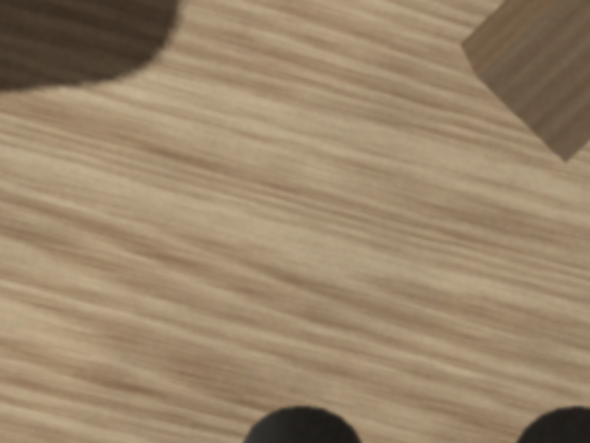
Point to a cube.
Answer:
(557,61)

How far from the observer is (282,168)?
0.301 metres

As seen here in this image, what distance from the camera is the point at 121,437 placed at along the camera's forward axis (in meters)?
0.328

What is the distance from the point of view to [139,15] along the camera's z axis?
0.287 meters

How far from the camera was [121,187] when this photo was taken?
0.992 ft

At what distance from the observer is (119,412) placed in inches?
12.79
